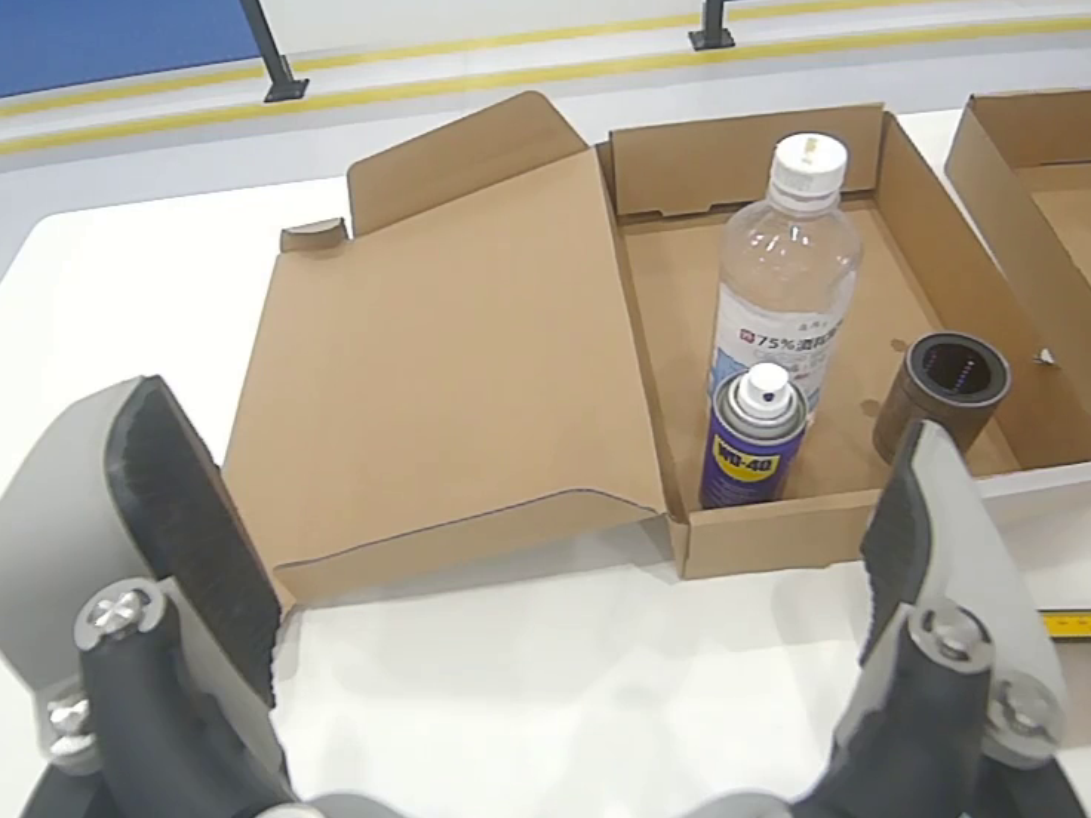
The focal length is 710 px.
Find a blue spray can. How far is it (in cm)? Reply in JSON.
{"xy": [758, 418], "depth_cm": 31.6}
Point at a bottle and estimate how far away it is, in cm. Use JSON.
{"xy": [790, 249], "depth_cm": 31.7}
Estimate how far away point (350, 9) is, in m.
2.330
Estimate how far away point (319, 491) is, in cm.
41.3
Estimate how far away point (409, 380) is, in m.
0.442
